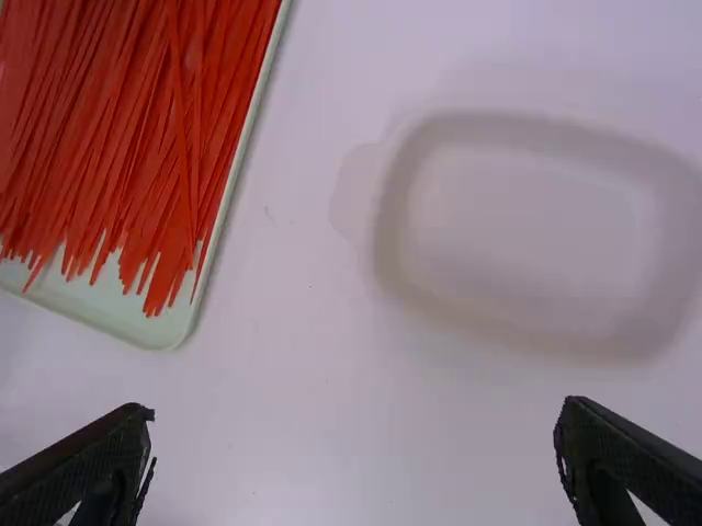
From where the picture was taken, the tray seen at [165, 329] is about 33.7 centimeters away.
The spot at [23, 415] lies at roughly 36.6 centimeters from the camera.
Relative to the camera, the spot at [554, 81] sits at a depth of 28.0 centimeters.
The spot at [338, 509] sits 30.6 centimeters from the camera.
The front-to-back separation from the spot at [683, 467] back to the spot at [661, 117] is 20.3 centimeters.
The dish seen at [384, 219] has a depth from the camera of 29.9 centimeters.
